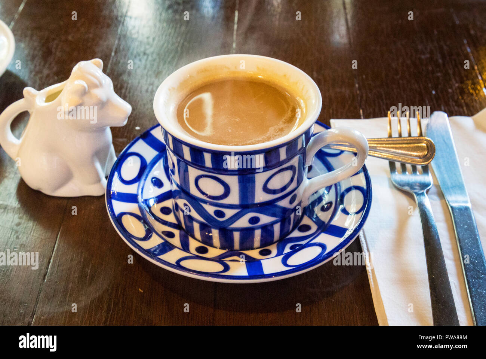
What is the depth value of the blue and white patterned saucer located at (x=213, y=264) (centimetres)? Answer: 35.7
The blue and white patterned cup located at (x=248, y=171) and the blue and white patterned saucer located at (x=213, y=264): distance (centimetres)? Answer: 5.6
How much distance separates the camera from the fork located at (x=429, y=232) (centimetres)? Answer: 37.9
